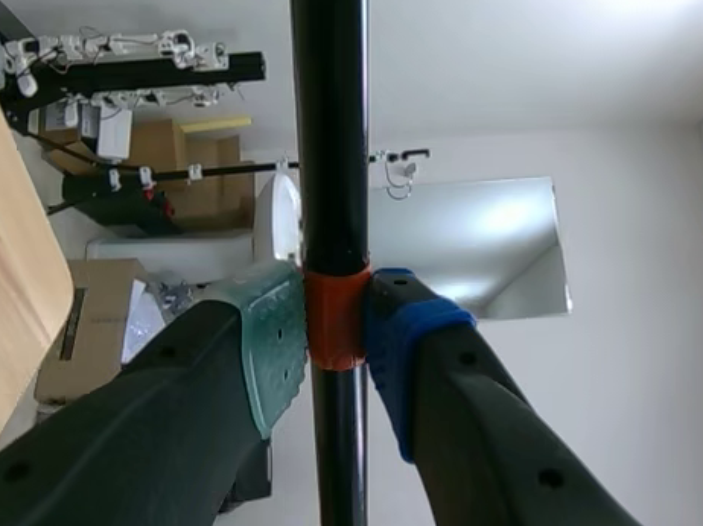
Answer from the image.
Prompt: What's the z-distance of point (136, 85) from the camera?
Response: about 1.790 meters

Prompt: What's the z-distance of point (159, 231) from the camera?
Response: about 2.430 meters

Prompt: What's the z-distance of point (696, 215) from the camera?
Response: about 2.370 meters

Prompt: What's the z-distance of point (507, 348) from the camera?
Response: about 2.343 meters

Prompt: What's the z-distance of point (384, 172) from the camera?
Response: about 2.550 meters

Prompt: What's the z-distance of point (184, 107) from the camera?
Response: about 2.211 meters

